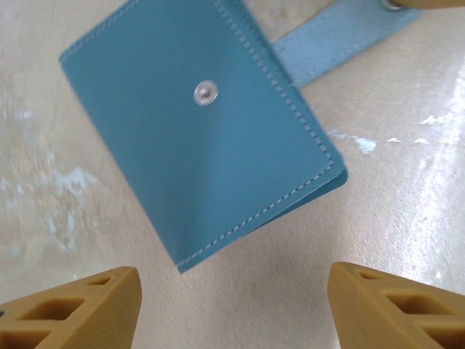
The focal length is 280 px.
Depth-wise, along the approach, the round metal snap stud lies in front of the fingers by 0.039 m.
To line the gripper up with the round metal snap stud, it needs to move 0.010 m left.
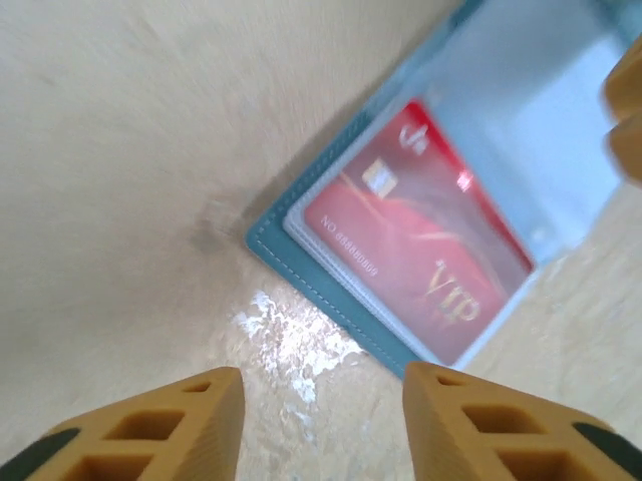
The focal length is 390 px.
Depth-wise, along the approach, the card at pixel (416, 261) lies in front of the fingers by 0.049 m.
To line the gripper up with the holder at pixel (269, 244), it needs to move 0.016 m left.
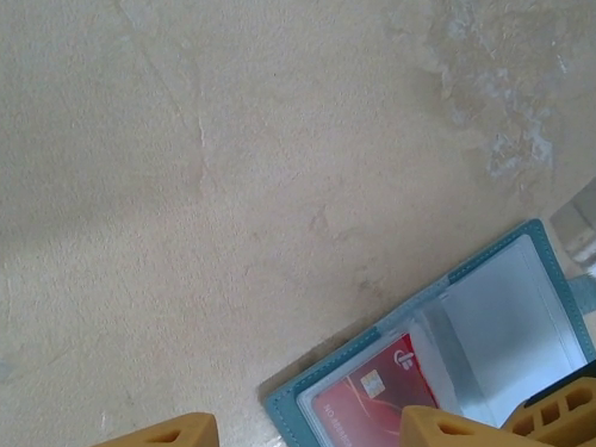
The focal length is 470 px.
Depth-wise, along the approach, the red credit card at pixel (384, 393) lies in front of the fingers by 0.094 m.
To line the gripper up with the card holder at pixel (295, 408), it needs to move 0.004 m left.
